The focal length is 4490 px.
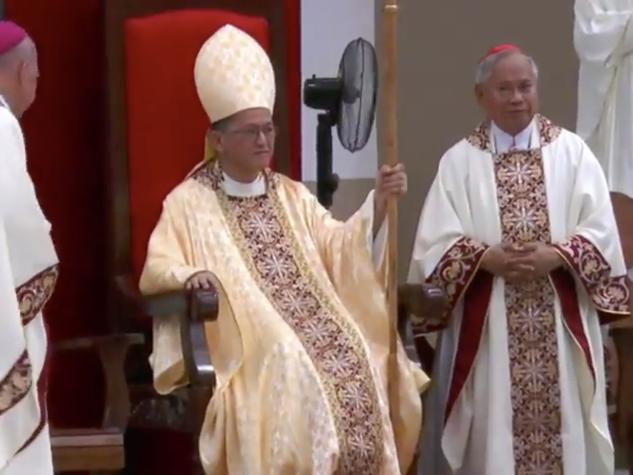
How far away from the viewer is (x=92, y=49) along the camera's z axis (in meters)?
16.1

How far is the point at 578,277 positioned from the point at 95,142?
7.57ft

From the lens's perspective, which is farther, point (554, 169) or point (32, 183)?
point (554, 169)

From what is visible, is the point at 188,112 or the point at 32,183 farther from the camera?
the point at 188,112

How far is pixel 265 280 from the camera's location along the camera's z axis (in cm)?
1455

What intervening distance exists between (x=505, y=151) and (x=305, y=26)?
2.09m

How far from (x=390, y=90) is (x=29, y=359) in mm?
2272

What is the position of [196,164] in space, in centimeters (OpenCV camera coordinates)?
(-41, -25, 1540)

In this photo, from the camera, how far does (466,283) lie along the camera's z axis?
573 inches

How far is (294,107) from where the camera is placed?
1622 centimetres

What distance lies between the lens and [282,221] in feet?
48.7

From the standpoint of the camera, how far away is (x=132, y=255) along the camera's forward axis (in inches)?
598

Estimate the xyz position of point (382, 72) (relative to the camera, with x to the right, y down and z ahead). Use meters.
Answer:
(0.22, -0.54, 14.80)

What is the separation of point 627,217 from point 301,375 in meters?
2.39

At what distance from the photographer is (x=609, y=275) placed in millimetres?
14603

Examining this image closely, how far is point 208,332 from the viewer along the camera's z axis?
14094mm

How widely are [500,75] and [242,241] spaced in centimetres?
101

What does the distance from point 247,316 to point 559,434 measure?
46.0 inches

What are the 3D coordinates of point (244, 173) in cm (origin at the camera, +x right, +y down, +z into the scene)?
(-24, -21, 1480)

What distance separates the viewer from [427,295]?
46.7ft
